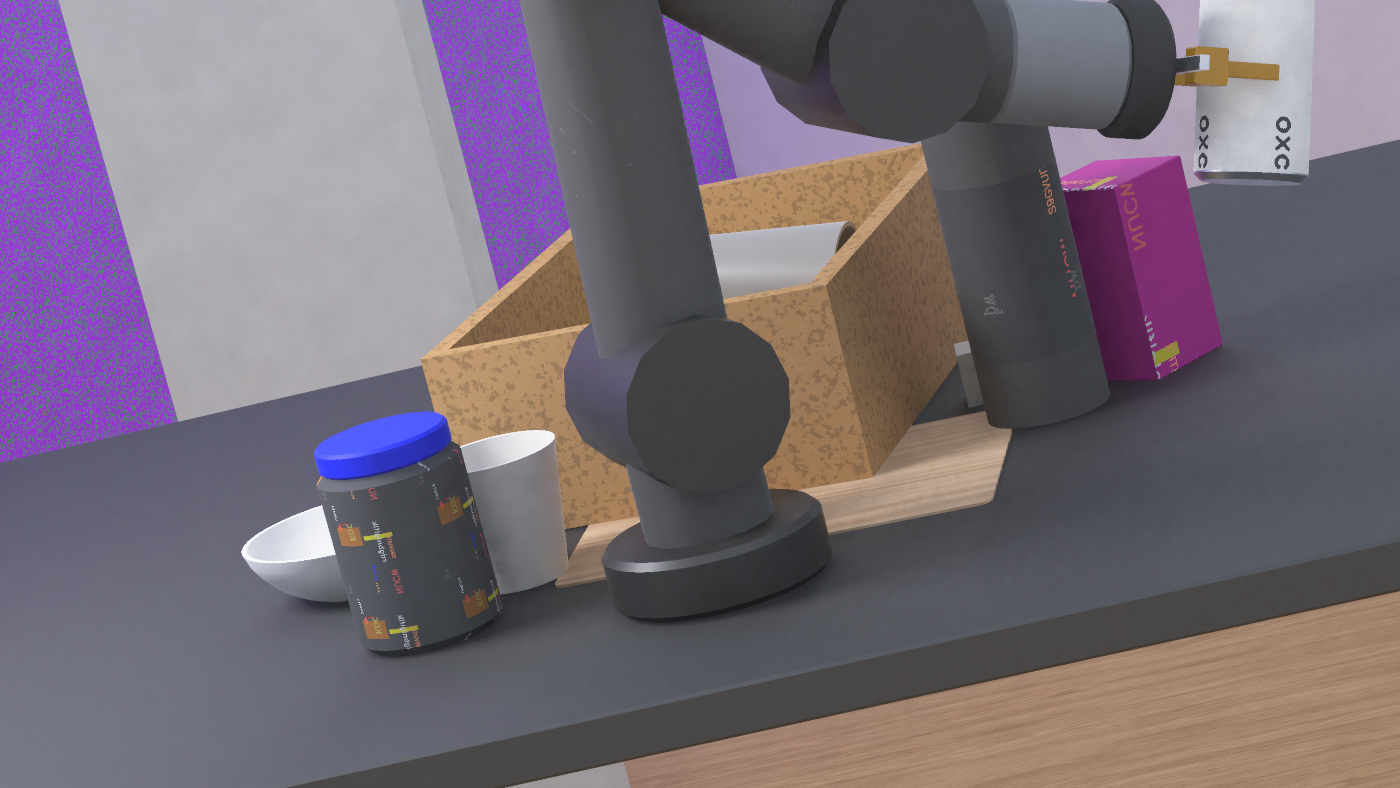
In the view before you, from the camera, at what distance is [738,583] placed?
2.382 metres

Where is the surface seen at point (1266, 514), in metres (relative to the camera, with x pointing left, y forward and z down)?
(-0.301, 2.322, 0.064)

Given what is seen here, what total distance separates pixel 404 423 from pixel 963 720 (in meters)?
2.286

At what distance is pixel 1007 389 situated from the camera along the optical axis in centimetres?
261.1

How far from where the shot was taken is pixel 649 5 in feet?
7.733

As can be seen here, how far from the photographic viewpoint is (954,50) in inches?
94.66

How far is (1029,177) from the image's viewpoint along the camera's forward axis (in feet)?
8.463

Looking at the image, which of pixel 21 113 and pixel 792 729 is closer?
pixel 792 729

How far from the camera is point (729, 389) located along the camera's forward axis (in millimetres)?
2376

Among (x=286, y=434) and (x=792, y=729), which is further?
(x=792, y=729)

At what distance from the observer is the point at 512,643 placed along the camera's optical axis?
2.442 metres

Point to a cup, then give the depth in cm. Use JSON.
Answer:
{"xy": [519, 506], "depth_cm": 252.1}

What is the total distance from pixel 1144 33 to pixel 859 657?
1.408 feet

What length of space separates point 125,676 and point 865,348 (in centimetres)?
48.2

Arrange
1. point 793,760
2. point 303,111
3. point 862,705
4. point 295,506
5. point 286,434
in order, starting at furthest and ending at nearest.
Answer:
point 793,760 → point 303,111 → point 286,434 → point 295,506 → point 862,705

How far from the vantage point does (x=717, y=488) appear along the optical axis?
2381 millimetres

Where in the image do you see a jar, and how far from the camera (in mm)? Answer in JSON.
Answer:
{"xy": [407, 534], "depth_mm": 2446}

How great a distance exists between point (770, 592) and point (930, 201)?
502 mm

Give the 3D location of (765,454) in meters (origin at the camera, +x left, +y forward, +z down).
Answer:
(-0.036, 2.389, 0.033)
